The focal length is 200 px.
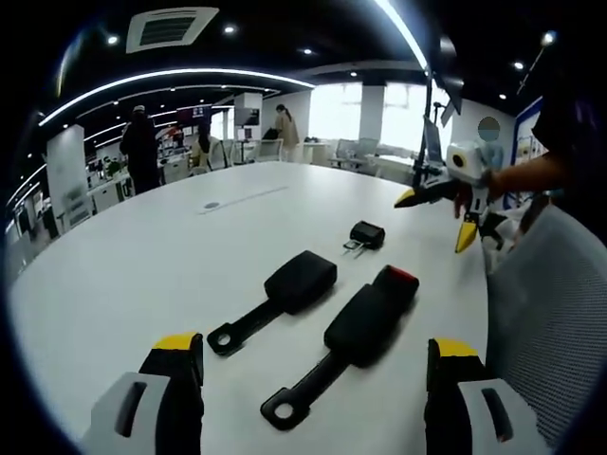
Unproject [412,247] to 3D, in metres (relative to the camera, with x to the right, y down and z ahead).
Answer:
(0.174, 0.008, 0.319)

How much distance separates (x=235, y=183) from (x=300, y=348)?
623 millimetres

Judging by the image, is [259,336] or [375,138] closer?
[259,336]

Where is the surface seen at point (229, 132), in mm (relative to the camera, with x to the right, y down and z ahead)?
(-2436, -3304, 4976)

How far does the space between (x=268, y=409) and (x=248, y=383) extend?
3.0 cm

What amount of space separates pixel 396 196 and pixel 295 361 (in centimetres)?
55.8

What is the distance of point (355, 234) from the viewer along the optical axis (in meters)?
0.323

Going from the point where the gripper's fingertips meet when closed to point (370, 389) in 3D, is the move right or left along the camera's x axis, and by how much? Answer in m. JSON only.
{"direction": "right", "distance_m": 0.045}

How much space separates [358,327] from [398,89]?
479.6 centimetres

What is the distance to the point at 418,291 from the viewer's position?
229mm

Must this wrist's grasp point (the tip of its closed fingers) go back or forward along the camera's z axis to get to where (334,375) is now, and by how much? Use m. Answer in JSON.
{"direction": "forward", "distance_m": 0.026}

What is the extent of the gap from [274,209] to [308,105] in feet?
17.723

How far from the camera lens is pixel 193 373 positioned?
0.062 metres

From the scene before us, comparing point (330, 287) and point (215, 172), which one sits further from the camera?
point (215, 172)

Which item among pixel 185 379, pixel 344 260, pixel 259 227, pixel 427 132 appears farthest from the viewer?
pixel 427 132

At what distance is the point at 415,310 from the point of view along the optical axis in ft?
0.667

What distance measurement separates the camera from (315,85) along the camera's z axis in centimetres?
400.8

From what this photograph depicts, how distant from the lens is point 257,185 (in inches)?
24.42

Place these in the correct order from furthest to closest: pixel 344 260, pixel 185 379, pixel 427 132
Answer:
pixel 427 132, pixel 344 260, pixel 185 379

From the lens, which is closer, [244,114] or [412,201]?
[412,201]

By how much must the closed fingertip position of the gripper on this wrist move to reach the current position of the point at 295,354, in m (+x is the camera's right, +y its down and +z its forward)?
(-0.018, 0.041, 0.045)

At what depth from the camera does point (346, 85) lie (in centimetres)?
368.2

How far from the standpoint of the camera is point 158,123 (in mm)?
3629

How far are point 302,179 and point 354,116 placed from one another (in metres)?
4.329

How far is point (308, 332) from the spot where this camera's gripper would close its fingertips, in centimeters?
7.3

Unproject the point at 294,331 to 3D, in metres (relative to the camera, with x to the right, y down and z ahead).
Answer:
(-0.017, 0.086, 0.183)

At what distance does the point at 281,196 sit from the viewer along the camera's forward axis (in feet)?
1.698
